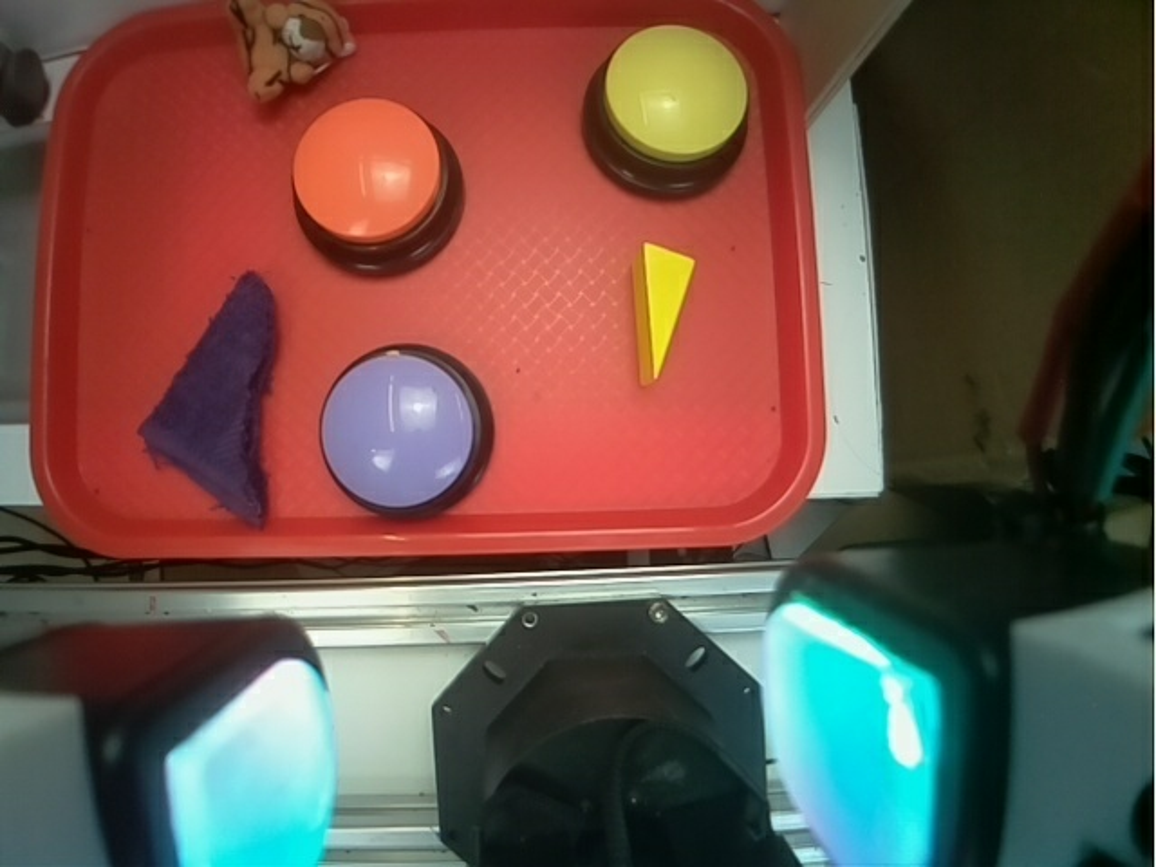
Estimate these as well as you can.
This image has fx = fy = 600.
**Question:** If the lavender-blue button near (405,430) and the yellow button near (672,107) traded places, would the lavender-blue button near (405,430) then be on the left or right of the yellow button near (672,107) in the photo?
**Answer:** right

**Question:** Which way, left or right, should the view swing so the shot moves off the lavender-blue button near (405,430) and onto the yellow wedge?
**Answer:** right

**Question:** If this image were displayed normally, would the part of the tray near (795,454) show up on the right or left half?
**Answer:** right

